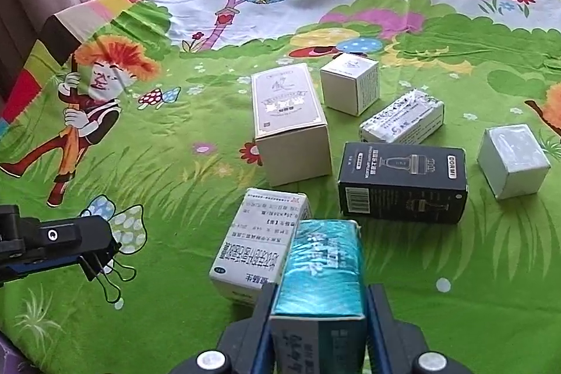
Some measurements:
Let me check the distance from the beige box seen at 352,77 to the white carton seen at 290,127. ~0.086 meters
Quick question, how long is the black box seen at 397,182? ~0.081 meters
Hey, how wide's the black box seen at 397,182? ~0.051 meters
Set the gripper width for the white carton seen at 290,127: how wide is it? ~0.050 meters
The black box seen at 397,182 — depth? ~0.219 meters
